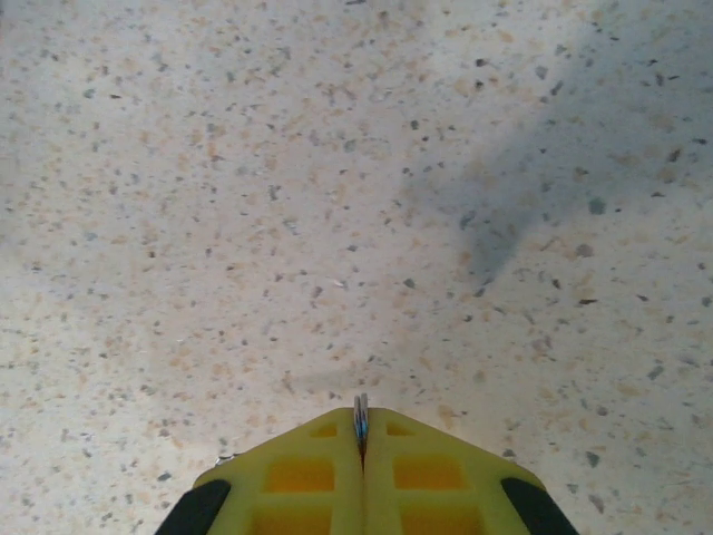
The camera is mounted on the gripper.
- measured distance the thin silvery blade at (x=359, y=416) to pixel (x=486, y=108) (metres): 0.08
- pixel (x=441, y=409) → pixel (x=192, y=354) length (metres): 0.08
- the thin silvery blade at (x=359, y=416) depth value (metres): 0.09
- further back: pixel (x=486, y=108) or pixel (x=155, y=336): pixel (x=155, y=336)
